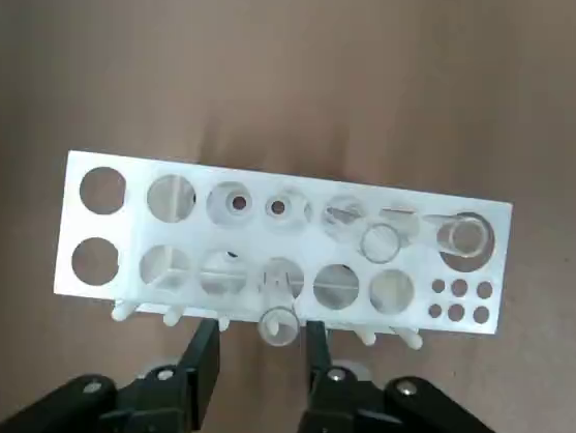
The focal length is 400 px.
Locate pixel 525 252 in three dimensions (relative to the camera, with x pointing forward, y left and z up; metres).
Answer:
(0.299, -0.178, -0.027)

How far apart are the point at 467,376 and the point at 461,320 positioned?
12.1 centimetres

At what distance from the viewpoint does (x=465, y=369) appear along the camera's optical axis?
298 millimetres

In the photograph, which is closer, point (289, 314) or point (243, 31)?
point (289, 314)

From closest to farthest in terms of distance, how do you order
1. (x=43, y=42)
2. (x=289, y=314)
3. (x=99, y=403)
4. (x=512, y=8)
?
(x=99, y=403) < (x=289, y=314) < (x=43, y=42) < (x=512, y=8)

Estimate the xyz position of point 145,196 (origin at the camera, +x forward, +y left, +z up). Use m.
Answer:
(0.191, 0.068, 0.010)

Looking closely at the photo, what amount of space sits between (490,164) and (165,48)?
0.249 m

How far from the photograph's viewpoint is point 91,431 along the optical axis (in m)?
0.097

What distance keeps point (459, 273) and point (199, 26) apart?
23.4cm

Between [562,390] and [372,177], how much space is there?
0.710 feet

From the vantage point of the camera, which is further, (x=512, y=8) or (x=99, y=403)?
(x=512, y=8)

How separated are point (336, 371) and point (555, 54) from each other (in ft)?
1.020

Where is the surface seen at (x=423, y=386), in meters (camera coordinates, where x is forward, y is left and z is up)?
(0.102, -0.034, -0.043)

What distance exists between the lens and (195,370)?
11.5cm

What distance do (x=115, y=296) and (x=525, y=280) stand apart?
283 mm

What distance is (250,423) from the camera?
0.289 metres

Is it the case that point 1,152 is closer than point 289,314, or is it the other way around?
point 289,314

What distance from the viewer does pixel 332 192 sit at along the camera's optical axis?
7.81 inches

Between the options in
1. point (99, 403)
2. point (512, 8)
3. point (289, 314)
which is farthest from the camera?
point (512, 8)

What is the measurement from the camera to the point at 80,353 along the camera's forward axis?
27.9 centimetres

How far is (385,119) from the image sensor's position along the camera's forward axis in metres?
0.290

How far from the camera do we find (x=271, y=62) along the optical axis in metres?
0.283

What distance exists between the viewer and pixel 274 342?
186mm
